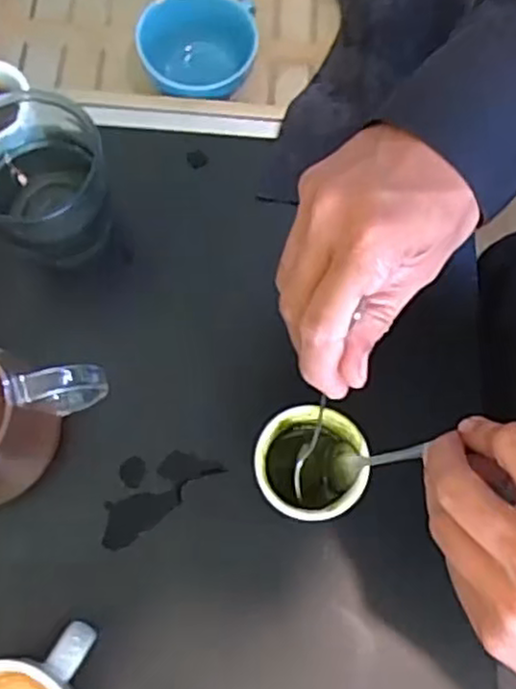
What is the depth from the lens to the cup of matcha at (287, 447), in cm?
44.0
